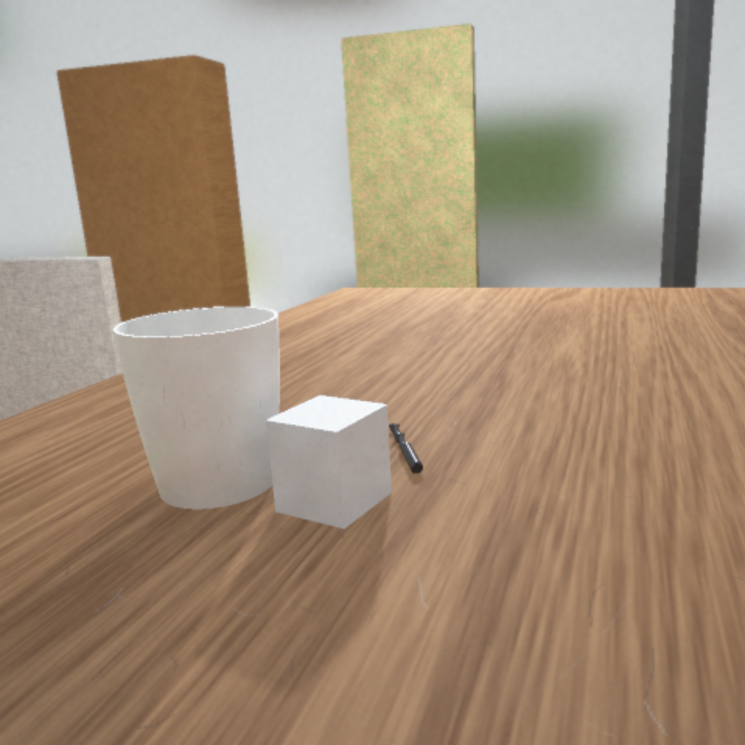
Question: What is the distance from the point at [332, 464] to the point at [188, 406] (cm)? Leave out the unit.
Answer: 6.1

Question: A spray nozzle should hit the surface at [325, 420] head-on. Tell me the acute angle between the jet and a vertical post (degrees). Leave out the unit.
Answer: 0

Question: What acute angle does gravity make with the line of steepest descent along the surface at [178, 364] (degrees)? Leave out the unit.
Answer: 3

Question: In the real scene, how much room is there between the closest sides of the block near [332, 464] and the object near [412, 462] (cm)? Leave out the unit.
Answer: 1.9

